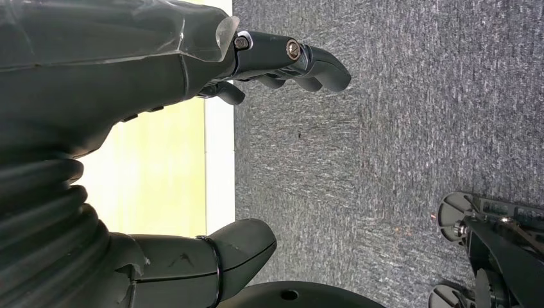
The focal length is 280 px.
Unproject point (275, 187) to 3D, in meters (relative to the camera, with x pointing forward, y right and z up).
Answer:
(1.055, 0.013, -0.119)

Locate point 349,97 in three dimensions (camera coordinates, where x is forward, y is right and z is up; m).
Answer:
(0.765, 0.215, 0.163)

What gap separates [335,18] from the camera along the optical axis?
78.6 cm

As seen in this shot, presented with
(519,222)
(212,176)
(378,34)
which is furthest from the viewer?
(212,176)

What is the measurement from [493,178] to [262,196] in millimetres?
775

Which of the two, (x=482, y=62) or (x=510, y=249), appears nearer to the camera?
(x=510, y=249)

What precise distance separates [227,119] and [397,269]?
92.1 centimetres

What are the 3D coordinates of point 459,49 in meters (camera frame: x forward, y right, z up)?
(0.549, 0.374, 0.214)

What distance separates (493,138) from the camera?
0.509m

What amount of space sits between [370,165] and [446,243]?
243 millimetres

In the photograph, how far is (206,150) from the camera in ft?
4.305

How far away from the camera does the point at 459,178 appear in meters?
0.558

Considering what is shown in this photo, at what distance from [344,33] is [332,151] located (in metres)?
0.330

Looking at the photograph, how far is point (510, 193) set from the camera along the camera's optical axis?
1.608ft

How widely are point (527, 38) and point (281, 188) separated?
29.81 inches

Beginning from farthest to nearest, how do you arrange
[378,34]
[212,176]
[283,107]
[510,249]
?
[212,176], [283,107], [378,34], [510,249]

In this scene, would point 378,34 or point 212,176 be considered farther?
point 212,176

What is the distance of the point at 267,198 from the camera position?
1098mm

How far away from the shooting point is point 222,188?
4.354 ft

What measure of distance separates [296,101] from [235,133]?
43.2 cm

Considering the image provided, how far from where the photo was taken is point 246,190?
1214 millimetres

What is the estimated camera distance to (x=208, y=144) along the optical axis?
129.6cm

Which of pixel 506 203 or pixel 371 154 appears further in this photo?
pixel 371 154
